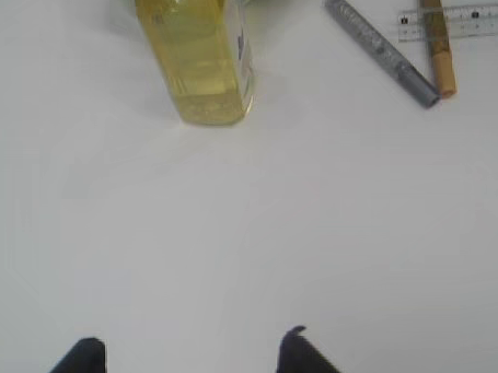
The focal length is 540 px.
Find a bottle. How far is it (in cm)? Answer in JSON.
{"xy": [201, 55], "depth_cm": 36.3}
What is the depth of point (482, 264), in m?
0.362
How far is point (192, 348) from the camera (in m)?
0.386
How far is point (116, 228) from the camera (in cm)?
43.1
